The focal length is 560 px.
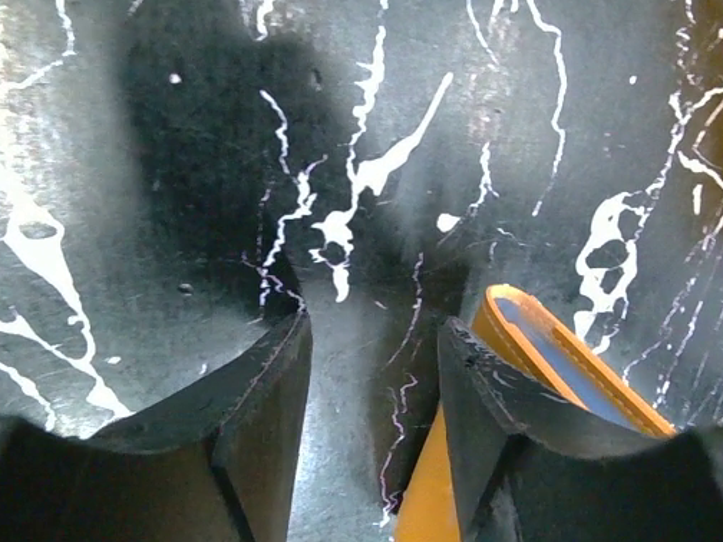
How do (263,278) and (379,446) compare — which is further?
(379,446)

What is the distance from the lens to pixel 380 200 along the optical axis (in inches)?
5.57

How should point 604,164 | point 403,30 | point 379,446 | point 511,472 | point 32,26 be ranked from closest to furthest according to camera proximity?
1. point 511,472
2. point 32,26
3. point 403,30
4. point 604,164
5. point 379,446

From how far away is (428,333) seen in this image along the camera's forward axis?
16.8 centimetres

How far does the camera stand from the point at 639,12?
0.453ft

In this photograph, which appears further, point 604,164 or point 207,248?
point 604,164

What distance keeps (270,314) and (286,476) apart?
0.04 meters

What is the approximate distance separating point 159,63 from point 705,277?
191 millimetres

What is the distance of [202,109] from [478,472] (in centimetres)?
9.0

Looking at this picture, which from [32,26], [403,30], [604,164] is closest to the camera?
[32,26]

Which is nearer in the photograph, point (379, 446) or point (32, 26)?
point (32, 26)

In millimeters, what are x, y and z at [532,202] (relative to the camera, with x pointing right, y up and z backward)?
(49, 19, -157)

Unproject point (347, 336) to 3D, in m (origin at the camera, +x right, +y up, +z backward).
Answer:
(-0.004, -0.018, -0.159)

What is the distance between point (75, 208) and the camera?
0.12 meters

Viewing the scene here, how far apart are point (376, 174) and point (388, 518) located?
0.13m

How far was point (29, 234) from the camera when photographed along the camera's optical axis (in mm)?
119

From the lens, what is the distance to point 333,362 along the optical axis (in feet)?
0.53

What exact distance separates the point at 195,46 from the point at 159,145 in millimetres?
22

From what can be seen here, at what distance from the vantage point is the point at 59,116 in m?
0.11

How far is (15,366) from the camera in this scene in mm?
133

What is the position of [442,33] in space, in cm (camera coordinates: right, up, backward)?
(1.9, 5.4, -12.6)

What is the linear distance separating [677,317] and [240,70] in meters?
0.18

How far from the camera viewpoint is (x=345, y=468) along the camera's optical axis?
185 millimetres
